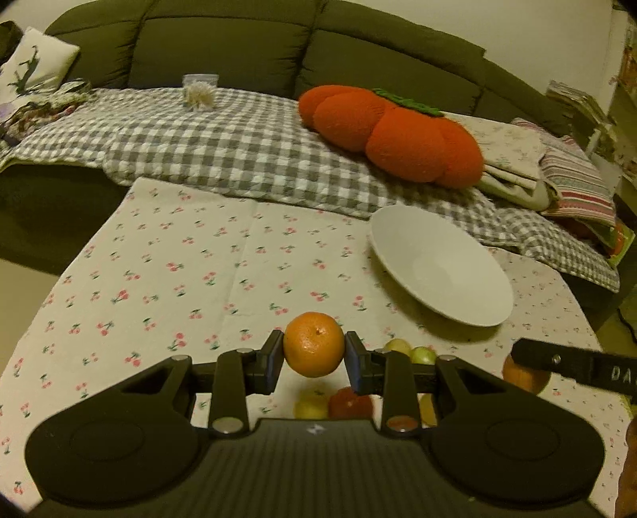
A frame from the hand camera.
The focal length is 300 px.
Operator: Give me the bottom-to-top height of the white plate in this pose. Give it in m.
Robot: 0.039
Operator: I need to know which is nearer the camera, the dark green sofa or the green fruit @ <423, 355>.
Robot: green fruit
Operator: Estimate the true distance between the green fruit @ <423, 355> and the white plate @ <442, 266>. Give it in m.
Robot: 0.180
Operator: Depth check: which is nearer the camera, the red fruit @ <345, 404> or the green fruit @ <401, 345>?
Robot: red fruit
